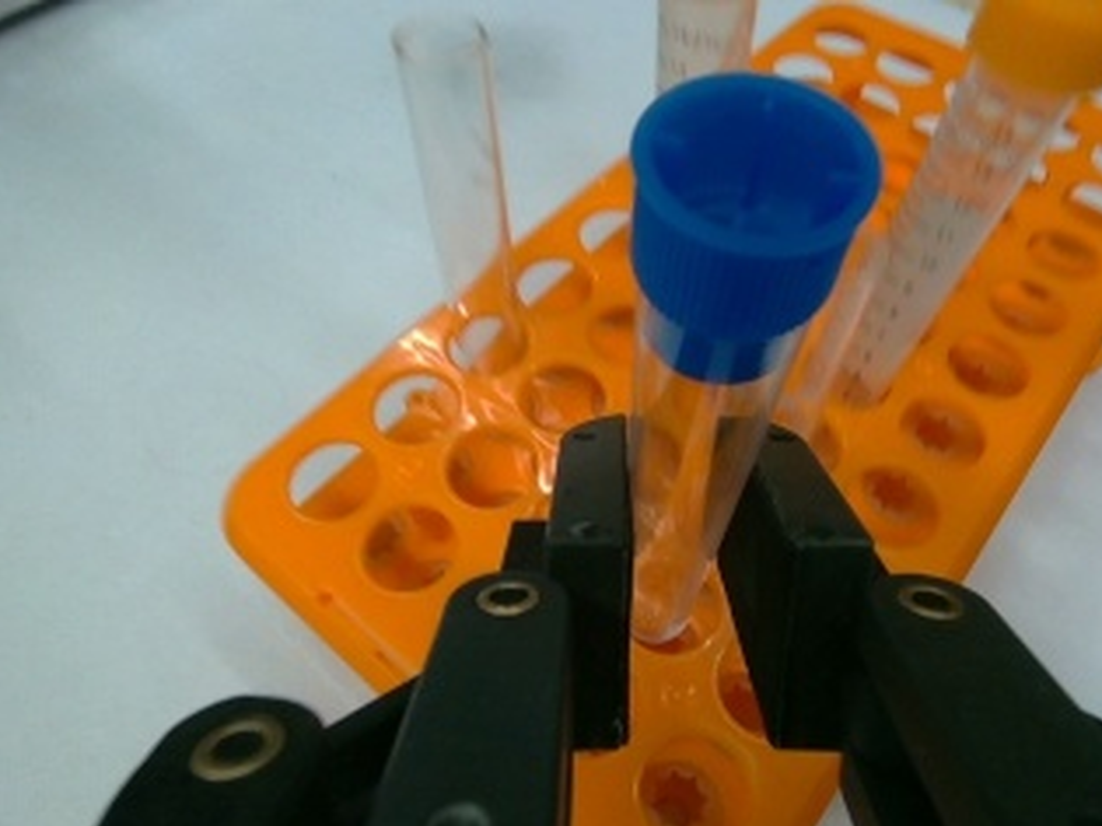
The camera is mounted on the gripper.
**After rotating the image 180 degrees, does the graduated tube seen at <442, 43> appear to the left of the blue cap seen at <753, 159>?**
no

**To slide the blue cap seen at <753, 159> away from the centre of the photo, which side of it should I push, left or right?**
left

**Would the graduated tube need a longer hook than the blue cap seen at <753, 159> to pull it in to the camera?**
yes

